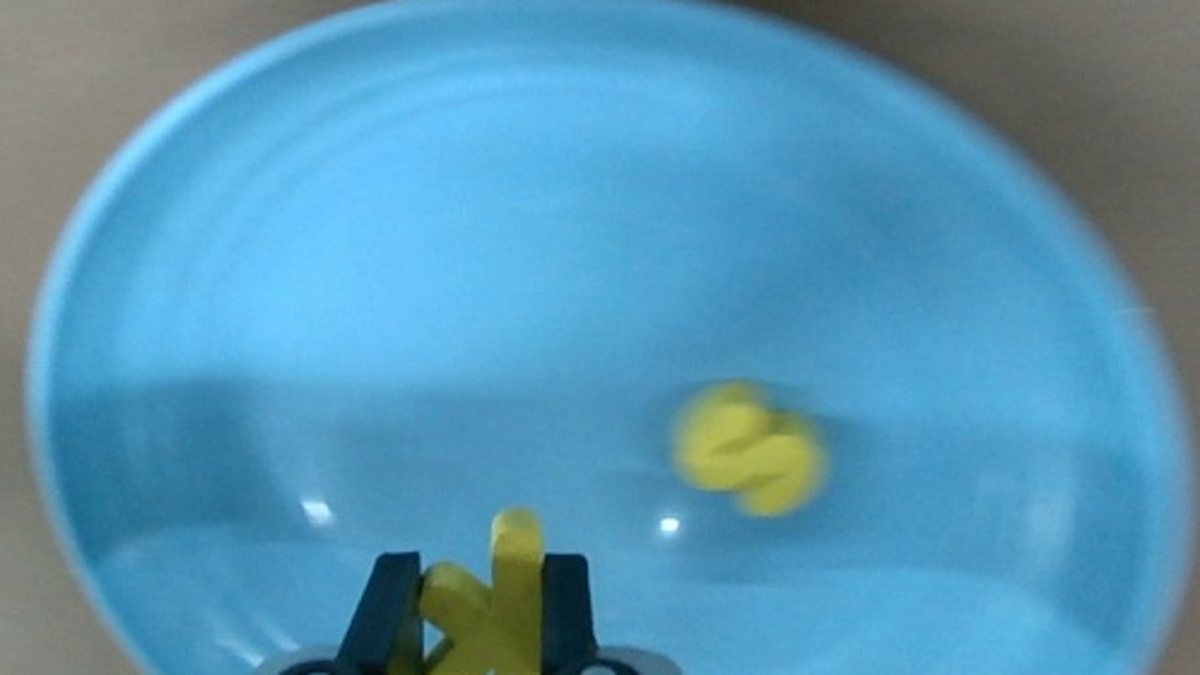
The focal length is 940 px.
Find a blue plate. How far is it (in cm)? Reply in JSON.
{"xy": [485, 220], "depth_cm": 16.2}
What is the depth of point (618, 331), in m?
0.166
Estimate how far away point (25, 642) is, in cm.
23.8
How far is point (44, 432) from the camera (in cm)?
17.5
